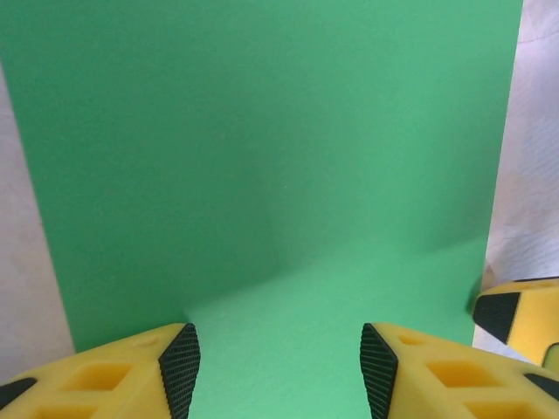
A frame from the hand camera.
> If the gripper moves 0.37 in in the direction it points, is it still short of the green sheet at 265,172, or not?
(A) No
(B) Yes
B
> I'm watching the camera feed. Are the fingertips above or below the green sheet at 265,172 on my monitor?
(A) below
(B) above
A
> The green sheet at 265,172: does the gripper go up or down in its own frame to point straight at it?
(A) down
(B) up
B
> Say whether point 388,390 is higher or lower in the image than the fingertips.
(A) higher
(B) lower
B
